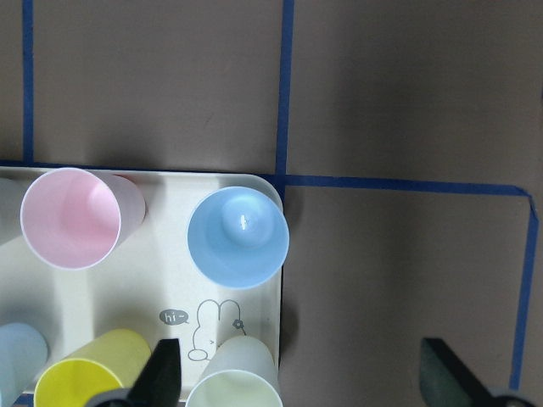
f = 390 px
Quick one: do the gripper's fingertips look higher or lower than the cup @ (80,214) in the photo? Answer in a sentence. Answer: In the photo, the gripper's fingertips appear lower than the cup @ (80,214).
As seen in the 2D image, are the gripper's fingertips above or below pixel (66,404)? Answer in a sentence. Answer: In the 2D image, the gripper's fingertips are above pixel (66,404).
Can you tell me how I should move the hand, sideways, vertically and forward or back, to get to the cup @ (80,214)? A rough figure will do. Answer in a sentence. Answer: My fingers reach the cup @ (80,214) once I move 187 mm left, 28 mm up and 194 mm forward.
